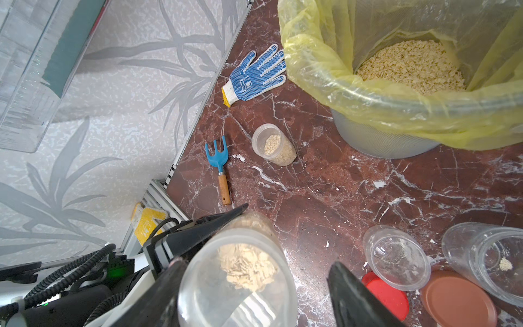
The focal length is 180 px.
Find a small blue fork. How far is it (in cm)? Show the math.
Pixel: (218, 159)
Edges: (214, 140), (227, 204)
Size in pixels = sqrt((227 - 214)^2 + (204 - 140)^2) = 65 px
Real size: about 18.4 cm
Depth = focal length * real size / size in pixels = 180 * 18.4 / 65 = 51.0 cm
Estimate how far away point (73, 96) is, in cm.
43.8
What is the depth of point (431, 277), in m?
0.310
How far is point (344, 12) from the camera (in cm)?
27.1
